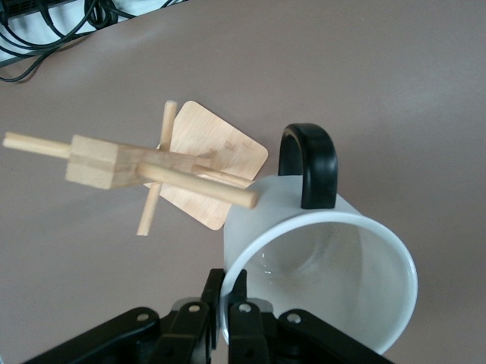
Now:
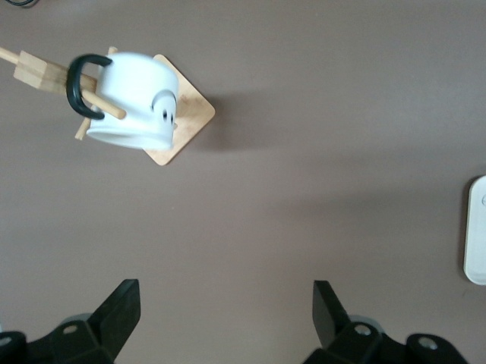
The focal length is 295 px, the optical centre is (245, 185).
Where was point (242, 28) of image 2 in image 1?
[280, 51]
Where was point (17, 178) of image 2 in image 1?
[39, 283]
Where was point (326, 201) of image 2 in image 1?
[421, 229]
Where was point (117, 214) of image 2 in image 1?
[171, 300]
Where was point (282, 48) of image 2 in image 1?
[331, 64]
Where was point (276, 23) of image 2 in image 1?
[317, 37]
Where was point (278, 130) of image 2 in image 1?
[346, 159]
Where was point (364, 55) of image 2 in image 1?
[427, 52]
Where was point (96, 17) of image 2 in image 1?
[106, 74]
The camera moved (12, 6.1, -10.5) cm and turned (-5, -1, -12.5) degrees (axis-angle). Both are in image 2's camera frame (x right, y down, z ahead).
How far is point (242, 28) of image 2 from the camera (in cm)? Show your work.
Match in image 1: (280, 51)
Lens distortion: small
Corrected for the turn = (280, 51) rotated by (5, 1, 12.5) degrees = (319, 30)
Parallax in x = 319 - 242 = 77 px
Pixels from centre = 319 - 245 = 74 px
Depth = (focal length * move right - pixels from centre * move ahead) / parallax = (295 * 12 - 74 * (-10.5)) / 77 = (3540 - (-777)) / 77 = 4317 / 77 = 56.1 cm
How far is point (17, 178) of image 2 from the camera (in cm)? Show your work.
Match in image 1: (39, 283)
Lens distortion: small
Corrected for the turn = (39, 283) rotated by (5, 1, 12.5) degrees = (37, 210)
Parallax in y = 210 - 178 = 32 px
Pixels from centre = 210 - 185 = 25 px
Depth = (focal length * move down - pixels from centre * move ahead) / parallax = (295 * 6.1 - 25 * (-10.5)) / 32 = (1799.5 - (-262.5)) / 32 = 2062 / 32 = 64.4 cm
